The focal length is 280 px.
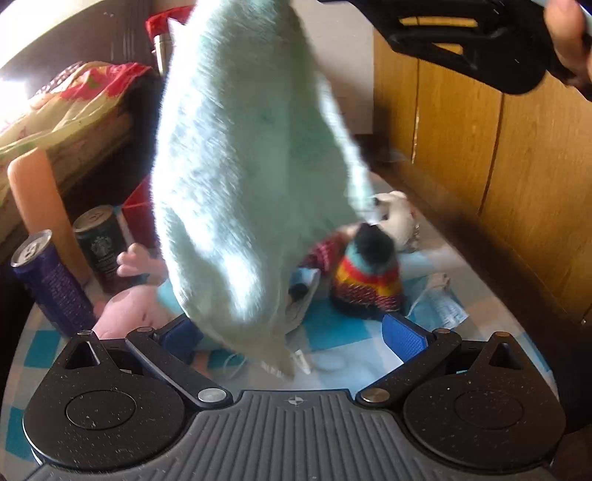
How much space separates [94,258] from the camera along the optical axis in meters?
0.230

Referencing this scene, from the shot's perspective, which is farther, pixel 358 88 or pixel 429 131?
pixel 358 88

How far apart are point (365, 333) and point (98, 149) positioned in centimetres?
73.0

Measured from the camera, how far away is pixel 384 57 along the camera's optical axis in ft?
2.994

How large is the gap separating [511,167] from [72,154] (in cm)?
97.0

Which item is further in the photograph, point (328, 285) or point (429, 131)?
point (429, 131)

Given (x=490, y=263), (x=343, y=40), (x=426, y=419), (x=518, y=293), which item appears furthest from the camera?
(x=343, y=40)

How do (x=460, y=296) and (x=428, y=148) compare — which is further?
(x=428, y=148)

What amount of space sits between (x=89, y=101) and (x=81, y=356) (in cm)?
87.4

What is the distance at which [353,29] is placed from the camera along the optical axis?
924 millimetres

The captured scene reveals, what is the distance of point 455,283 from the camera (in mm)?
271

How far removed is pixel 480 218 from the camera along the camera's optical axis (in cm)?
61.6

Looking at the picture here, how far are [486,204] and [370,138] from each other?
31.92 inches

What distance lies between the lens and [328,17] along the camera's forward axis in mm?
887

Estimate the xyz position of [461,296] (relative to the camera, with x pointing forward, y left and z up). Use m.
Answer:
(0.255, -0.179, -0.049)

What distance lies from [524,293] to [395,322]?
596 millimetres

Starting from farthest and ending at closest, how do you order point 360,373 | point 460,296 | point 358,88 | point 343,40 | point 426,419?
1. point 358,88
2. point 343,40
3. point 460,296
4. point 360,373
5. point 426,419

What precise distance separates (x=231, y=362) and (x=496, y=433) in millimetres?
205

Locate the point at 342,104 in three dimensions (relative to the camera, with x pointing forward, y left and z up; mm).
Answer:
(1157, -221, 684)

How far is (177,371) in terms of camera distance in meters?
0.069

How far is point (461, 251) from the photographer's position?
0.699 meters

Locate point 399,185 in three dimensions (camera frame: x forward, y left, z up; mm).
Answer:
(1030, -417, 260)

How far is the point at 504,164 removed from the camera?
48.6 centimetres
